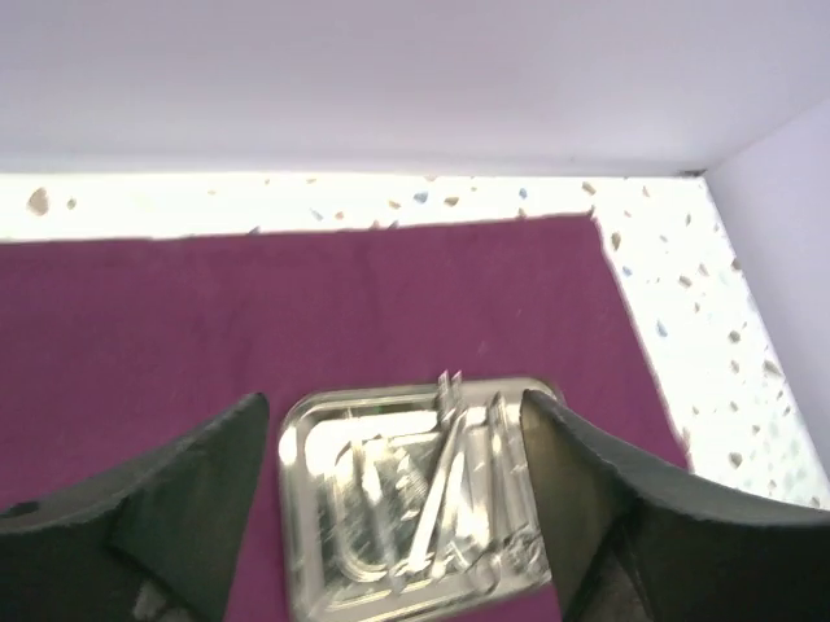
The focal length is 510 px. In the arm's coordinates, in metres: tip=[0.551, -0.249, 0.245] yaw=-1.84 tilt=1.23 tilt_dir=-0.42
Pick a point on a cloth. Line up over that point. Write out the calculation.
Cloth: at (136, 337)
Where the gripper would land: (272, 456)
Offset right in the image ≈ -0.094 m
Offset up in the image ≈ 0.071 m
Image right, in the arm's axes = (cos(yaw), sin(yaw)) = (cos(-1.84), sin(-1.84)) = (-0.266, -0.964)
Image up, in the arm's axes = (-sin(yaw), cos(yaw)) = (0.964, -0.266)
Move = offset right · image right + offset up · image up = -0.094 · (-0.266, -0.964) + 0.071 · (0.964, -0.266) = (0.093, 0.072) m
Target = tip + move = (0.551, -0.249) + (0.093, 0.072) = (0.644, -0.177) m
Distance to move = √(0.093² + 0.072²) = 0.118 m
Lined up before the move (within 0.02 m)? 0.118 ≥ 0.02, so no
